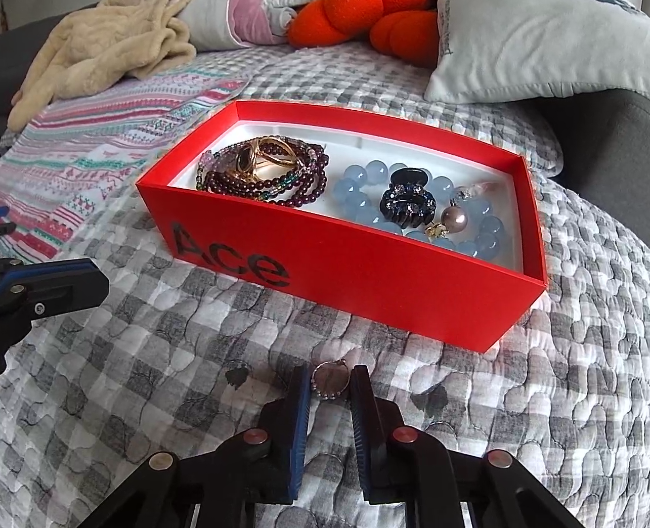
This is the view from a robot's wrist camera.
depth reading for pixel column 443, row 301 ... 0.114 m
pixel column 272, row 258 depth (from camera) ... 0.135 m
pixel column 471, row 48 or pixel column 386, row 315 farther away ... pixel column 471, row 48
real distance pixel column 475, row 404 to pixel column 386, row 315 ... 0.058 m
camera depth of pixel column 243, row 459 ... 0.064 m
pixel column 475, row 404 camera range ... 0.115 m
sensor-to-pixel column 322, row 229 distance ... 0.109 m
